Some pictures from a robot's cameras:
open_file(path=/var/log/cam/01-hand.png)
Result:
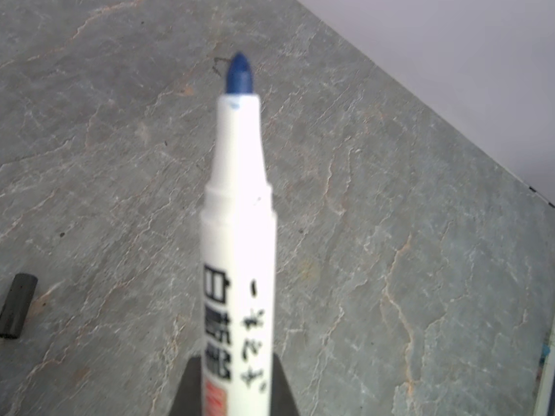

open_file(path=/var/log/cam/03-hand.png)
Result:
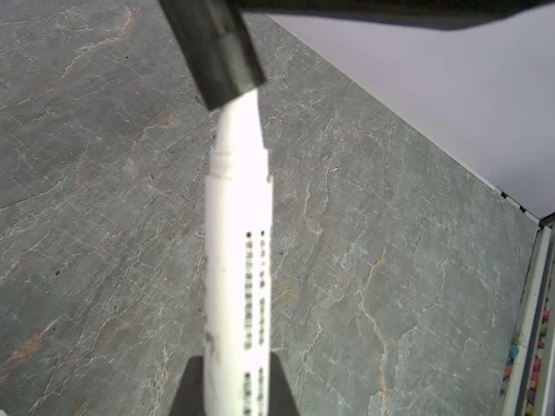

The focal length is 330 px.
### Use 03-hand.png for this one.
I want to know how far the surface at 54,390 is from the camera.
20.2cm

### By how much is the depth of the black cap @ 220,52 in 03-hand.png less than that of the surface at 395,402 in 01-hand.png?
20.3cm

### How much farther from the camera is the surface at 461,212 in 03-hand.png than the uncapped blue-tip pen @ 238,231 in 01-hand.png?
40.7cm

